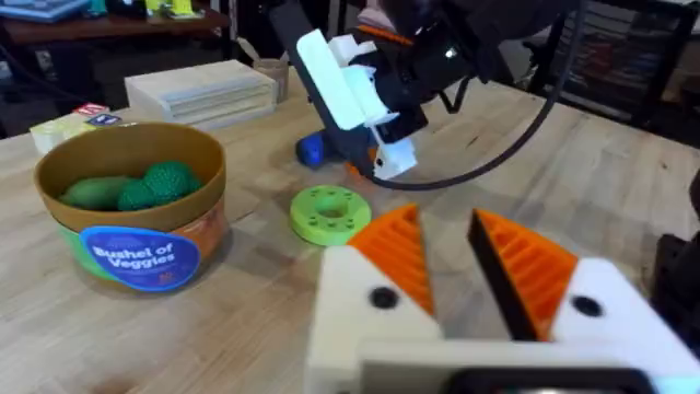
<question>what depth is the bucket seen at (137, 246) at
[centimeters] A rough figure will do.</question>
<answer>Approximately 29 cm.</answer>
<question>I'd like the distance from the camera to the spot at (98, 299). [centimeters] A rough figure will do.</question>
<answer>Approximately 33 cm.</answer>
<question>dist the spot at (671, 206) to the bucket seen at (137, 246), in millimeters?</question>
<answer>Approximately 682 mm.</answer>
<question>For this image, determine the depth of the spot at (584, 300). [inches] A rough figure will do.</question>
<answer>Approximately 4 in.</answer>
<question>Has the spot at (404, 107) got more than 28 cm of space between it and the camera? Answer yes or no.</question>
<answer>Yes.</answer>
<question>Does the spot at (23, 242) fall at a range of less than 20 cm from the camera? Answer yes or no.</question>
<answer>No.</answer>
